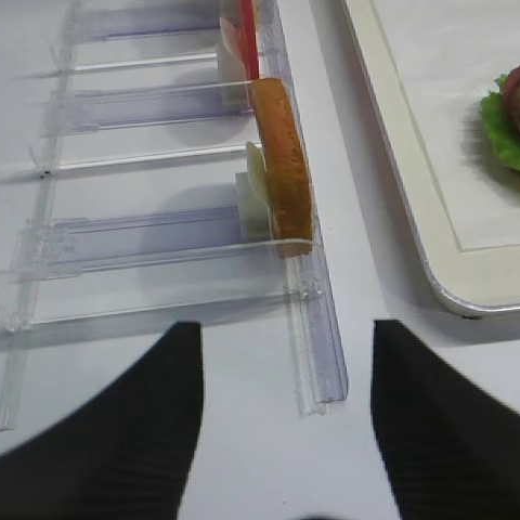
Input: Measure the sideways offset of the tray near (489, 281) from the jaws. (Unit: cm)
Output: Right by 12.2 centimetres.
Input: How far should the end effector advance along its axis to be level with the tray near (489, 281) (cm)?
Output: ~17.8 centimetres.
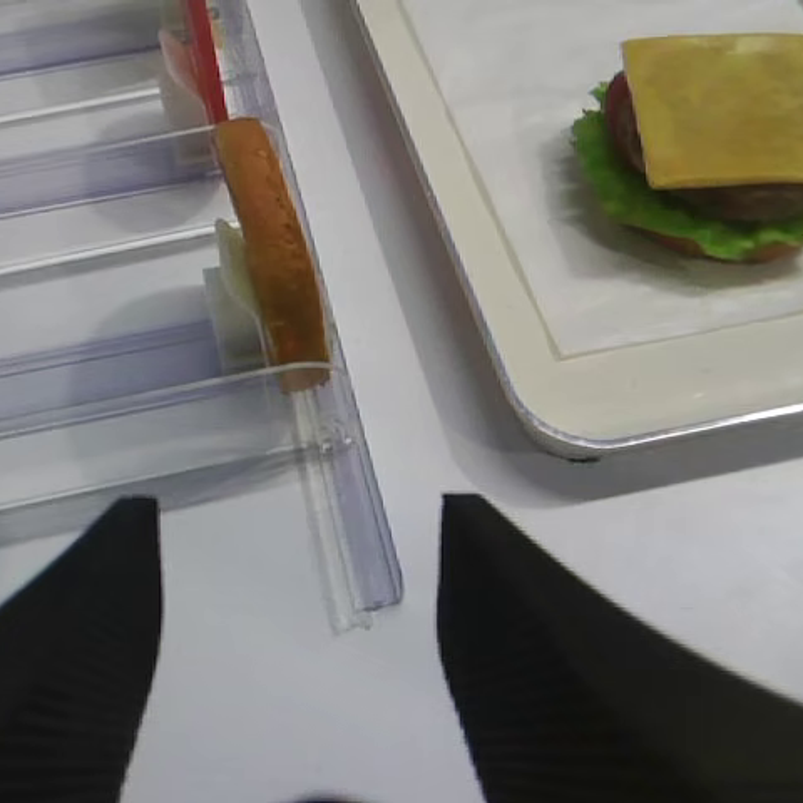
Input: Measure the sideways offset of the tray near (614, 400) from the jaws. (Unit: cm)
Output: Right by 12.3 centimetres.
Input: How far should the end effector advance along its axis to be level with the orange-yellow cheese slice near (730, 107) (cm)?
Output: ~24.3 centimetres.
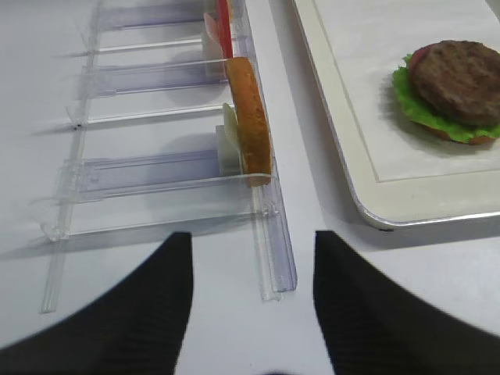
Input: Measure the sideways offset of the tray near (405, 202) from the jaws. (Unit: cm)
Output: Right by 12.6 centimetres.
Input: How far should the end effector advance along its axis to be level with the tray near (405, 202) (cm)?
Output: ~17.8 centimetres.
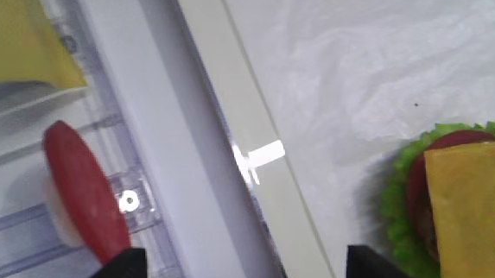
Input: Measure the sideways offset of the orange-yellow cheese slice near (472, 177) from the jaws. (Unit: cm)
Output: Right by 12.5 centimetres.
Input: How far should the end effector advance along its axis to be level with the orange-yellow cheese slice near (472, 177) (cm)?
Output: ~11.4 centimetres.
